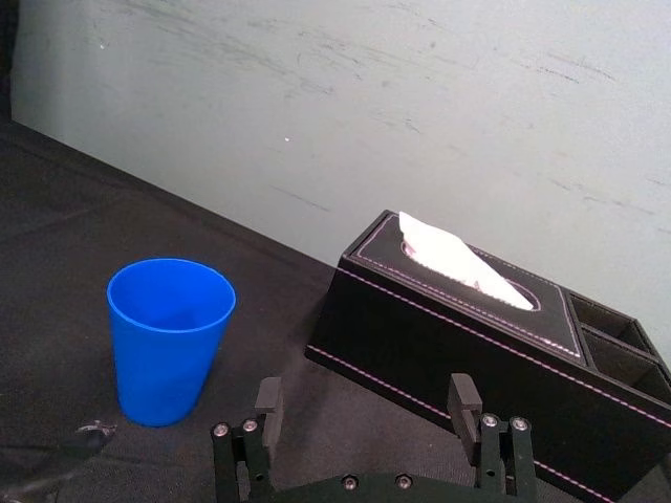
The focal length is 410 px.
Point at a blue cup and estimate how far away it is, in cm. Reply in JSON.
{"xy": [169, 342], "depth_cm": 19.4}
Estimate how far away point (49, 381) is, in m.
0.239
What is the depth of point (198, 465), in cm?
22.5
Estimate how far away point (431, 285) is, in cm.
28.1
